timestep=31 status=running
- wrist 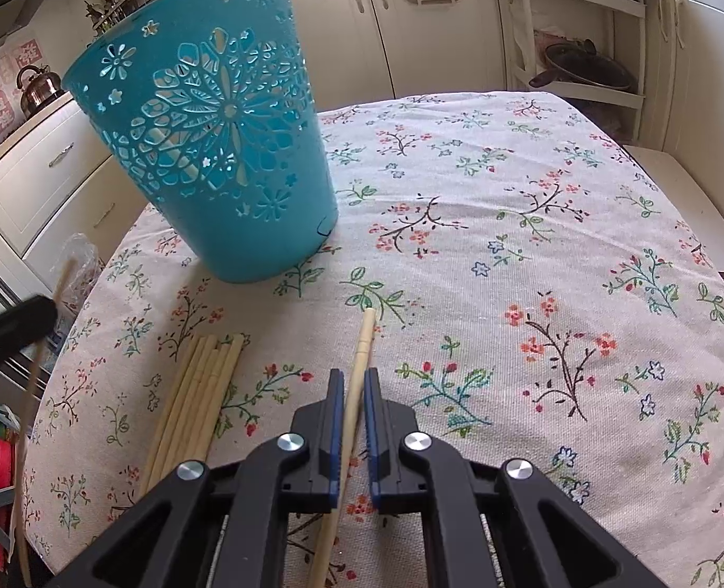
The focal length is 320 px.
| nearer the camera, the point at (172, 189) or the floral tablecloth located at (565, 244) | The point at (172, 189) |
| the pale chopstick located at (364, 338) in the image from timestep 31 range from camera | 0.144 metres |
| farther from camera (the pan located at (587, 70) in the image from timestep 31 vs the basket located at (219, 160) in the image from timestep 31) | The pan |
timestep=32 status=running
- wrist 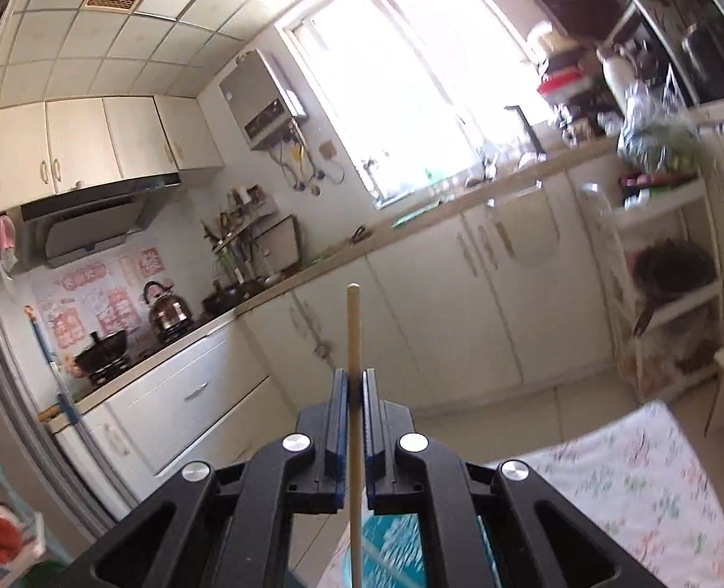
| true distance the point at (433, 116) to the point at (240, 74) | 1.109 metres |
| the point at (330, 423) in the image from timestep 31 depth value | 0.090 metres |
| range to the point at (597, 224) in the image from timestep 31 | 0.153 metres |
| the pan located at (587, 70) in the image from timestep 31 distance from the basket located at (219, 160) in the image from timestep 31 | 0.942 metres |
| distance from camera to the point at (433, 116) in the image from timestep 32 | 1.385 metres |
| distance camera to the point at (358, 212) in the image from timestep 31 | 0.206 metres |
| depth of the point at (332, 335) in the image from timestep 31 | 0.150 metres |
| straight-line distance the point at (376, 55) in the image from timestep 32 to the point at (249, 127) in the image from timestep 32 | 0.794 metres |
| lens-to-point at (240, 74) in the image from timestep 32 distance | 1.442 metres |
